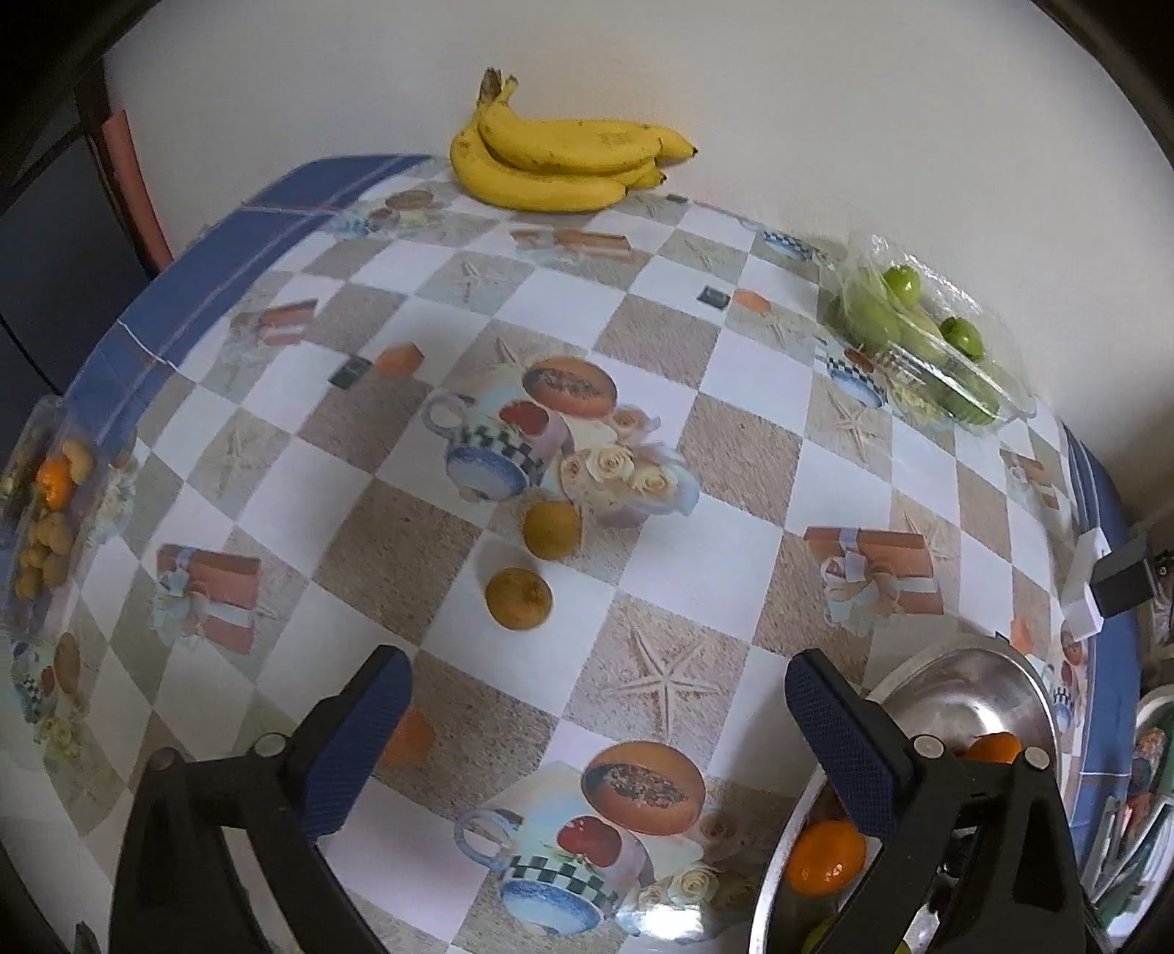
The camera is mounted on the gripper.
> Which side edge of the image is the steel bowl seen at x=947, y=704 not close to, right or left?
A. right B. left
B
> Where should a robot be, left or right of the steel bowl seen at x=947, y=704, to push it away from the side edge of the picture it's nearest?
A. left B. right
B
